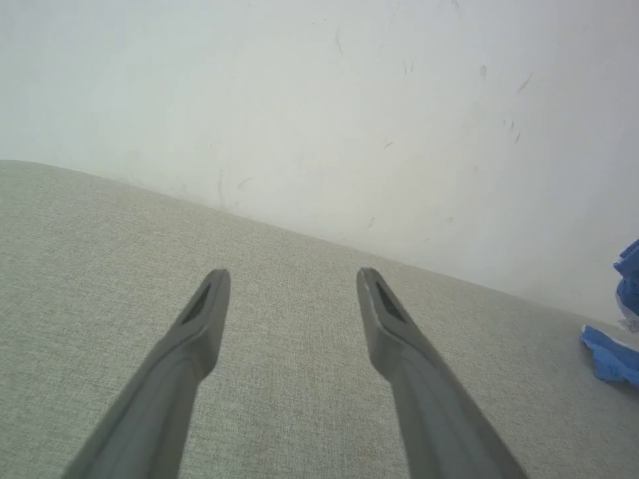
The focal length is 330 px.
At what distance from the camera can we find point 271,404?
0.200 m

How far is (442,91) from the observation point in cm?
46.1

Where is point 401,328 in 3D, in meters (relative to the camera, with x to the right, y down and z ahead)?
(0.019, 0.021, 0.080)

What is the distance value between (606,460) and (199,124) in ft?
1.883

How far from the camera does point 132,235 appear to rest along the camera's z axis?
0.300 meters

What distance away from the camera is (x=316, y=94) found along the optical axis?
0.462m

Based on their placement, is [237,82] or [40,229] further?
[237,82]

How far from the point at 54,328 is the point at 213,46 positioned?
0.394 meters

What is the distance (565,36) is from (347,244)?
0.422 m

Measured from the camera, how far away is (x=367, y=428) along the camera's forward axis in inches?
8.17

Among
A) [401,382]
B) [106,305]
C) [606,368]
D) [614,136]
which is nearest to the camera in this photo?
[401,382]

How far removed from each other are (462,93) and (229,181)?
36.8 cm

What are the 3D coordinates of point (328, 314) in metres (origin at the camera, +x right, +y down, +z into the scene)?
(0.007, 0.064, 0.287)

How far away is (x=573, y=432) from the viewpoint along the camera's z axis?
26.6 cm

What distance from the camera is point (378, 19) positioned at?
418 mm

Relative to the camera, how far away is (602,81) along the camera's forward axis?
45.5cm

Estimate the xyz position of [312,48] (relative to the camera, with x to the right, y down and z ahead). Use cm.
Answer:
(-1.0, -25.6, 43.3)

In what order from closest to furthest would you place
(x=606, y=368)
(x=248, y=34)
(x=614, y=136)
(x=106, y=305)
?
1. (x=106, y=305)
2. (x=606, y=368)
3. (x=248, y=34)
4. (x=614, y=136)

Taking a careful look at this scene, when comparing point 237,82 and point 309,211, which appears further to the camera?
point 309,211

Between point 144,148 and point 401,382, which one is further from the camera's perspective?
point 144,148

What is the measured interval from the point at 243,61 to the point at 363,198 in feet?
0.883

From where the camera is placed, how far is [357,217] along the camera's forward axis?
0.559 m

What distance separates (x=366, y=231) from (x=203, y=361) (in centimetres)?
50.7
